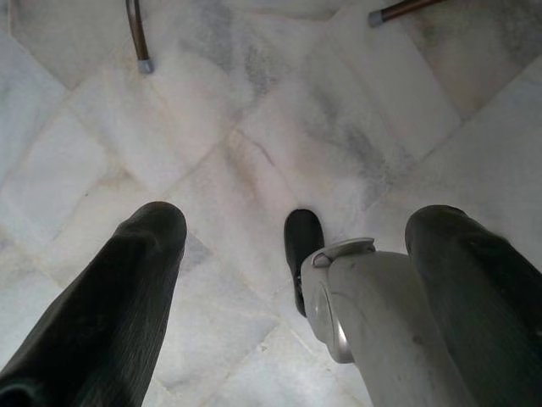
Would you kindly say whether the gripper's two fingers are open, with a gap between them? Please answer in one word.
Yes
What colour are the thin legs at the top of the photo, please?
Brown with grey tips
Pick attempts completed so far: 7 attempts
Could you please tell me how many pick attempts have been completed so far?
7 attempts
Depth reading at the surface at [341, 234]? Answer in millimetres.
About 578mm
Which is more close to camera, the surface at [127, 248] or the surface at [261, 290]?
The surface at [127, 248]
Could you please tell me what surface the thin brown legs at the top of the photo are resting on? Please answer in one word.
Floor
